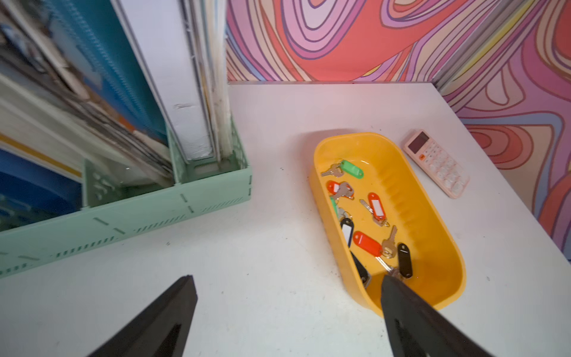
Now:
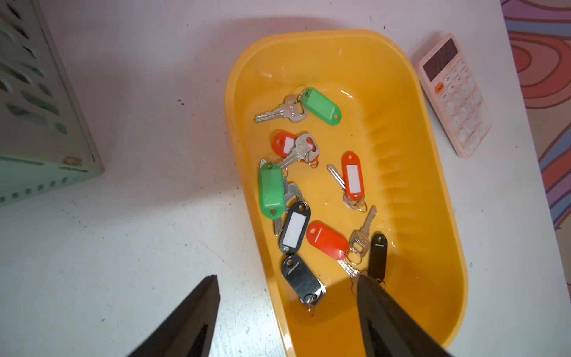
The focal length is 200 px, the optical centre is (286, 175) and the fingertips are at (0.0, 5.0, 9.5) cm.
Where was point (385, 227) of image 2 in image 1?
[406, 239]
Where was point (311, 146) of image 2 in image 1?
[348, 188]
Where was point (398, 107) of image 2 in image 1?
[394, 165]
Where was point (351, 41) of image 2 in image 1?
[362, 137]
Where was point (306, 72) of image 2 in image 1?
[341, 152]
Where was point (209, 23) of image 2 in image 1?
[292, 135]
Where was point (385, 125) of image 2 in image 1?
[389, 177]
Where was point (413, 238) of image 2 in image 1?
[424, 242]
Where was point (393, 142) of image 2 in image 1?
[396, 185]
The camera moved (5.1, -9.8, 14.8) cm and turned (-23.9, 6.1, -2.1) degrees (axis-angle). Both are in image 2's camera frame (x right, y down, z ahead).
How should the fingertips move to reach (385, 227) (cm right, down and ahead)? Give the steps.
Match in image 1: (406, 239)
Lens distortion: small
Without the rotation = (406, 239) rotated by (23.9, -6.1, 2.1) degrees = (373, 156)
Shift in y = 156 - 227 = -71 px
Pixels from centre = 156 - 175 = -19 px
Depth = (focal length * move down - pixels from centre * move ahead) / shift = (200 * (-9.8) - (-19) * 14.8) / (-71) = (-1960 - (-281.2)) / (-71) = -1678.8 / (-71) = 23.6 cm
Right of the camera ~ 11.8 cm
Down from the camera ~ 5.8 cm
Offset = (right, down, depth) - fingertips = (11.8, 5.8, 23.6) - (0.0, 5.0, 9.5) = (11.8, 0.8, 14.1) cm
Is that point where the fingertips would close? no
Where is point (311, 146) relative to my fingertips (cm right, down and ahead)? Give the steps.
Match in image 1: (348, 188)
Lens distortion: small
Without the rotation = (348, 188) rotated by (23.9, -6.1, 2.1) degrees = (329, 104)
Shift in y = 104 - 146 = -42 px
Pixels from centre = 104 - 175 = -71 px
Depth = (focal length * move down - pixels from centre * move ahead) / shift = (200 * (-9.8) - (-71) * 14.8) / (-42) = (-1960 - (-1050.8)) / (-42) = -909.2 / (-42) = 21.6 cm
Right of the camera = (x - centre x) * depth / focal length = (311 - 286) * 21.6 / 200 = 2.7 cm
Down from the camera = (y - centre y) * depth / focal length = (146 - 175) * 21.6 / 200 = -3.1 cm
Offset = (right, down, depth) - fingertips = (2.7, -3.1, 21.6) - (0.0, 5.0, 9.5) = (2.7, -8.1, 12.1) cm
Is that point where the fingertips would close? no
